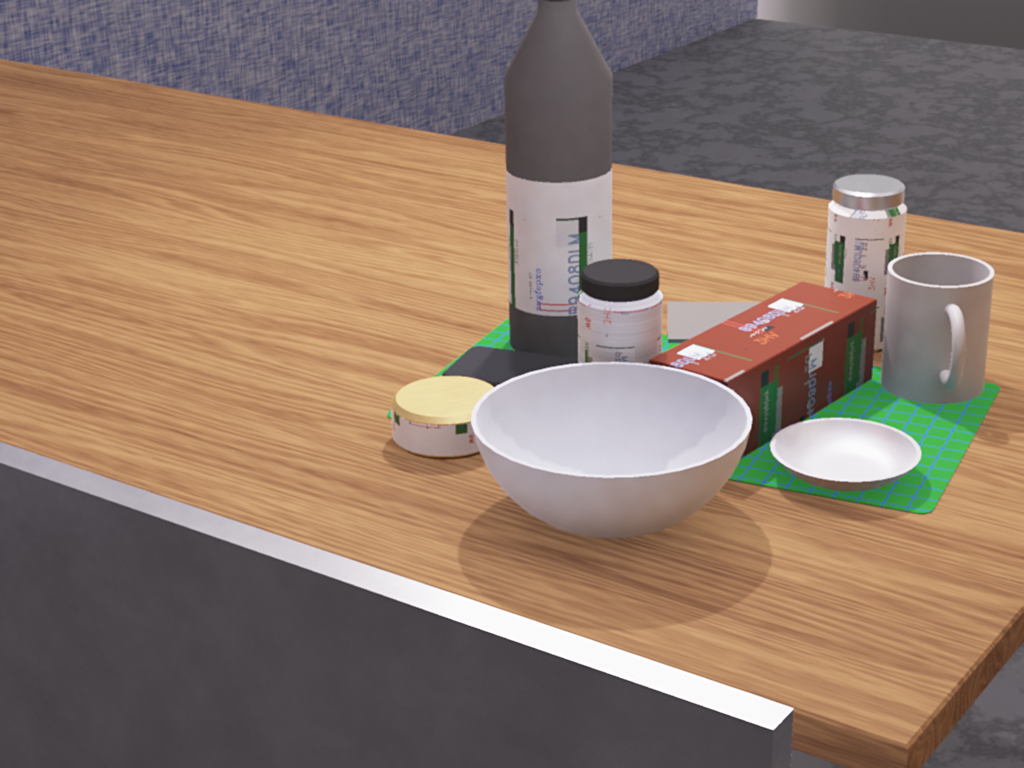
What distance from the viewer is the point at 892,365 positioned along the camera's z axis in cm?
144.5

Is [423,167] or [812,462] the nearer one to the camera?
[812,462]

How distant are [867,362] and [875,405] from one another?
4.8cm

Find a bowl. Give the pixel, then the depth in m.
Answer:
(845, 453), 1.344 m

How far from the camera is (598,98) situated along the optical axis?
145.6cm

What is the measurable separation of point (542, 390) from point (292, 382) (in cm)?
26.8

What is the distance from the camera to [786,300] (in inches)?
57.22

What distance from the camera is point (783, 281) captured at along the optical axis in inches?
66.91

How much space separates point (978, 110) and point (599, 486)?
13.956ft

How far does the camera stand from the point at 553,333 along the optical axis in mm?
1521

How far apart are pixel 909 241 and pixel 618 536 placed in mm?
705

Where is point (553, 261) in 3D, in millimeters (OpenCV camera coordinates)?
(34, -101, 1496)

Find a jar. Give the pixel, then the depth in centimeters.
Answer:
(865,238), 148.7 centimeters

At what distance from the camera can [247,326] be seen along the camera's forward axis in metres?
1.620

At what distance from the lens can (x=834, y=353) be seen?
1.420 m

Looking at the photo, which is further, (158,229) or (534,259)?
(158,229)

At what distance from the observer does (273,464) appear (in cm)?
135.8

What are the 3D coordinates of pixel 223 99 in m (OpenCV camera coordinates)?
(-0.376, -0.370, 2.372)

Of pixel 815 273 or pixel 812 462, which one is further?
pixel 815 273
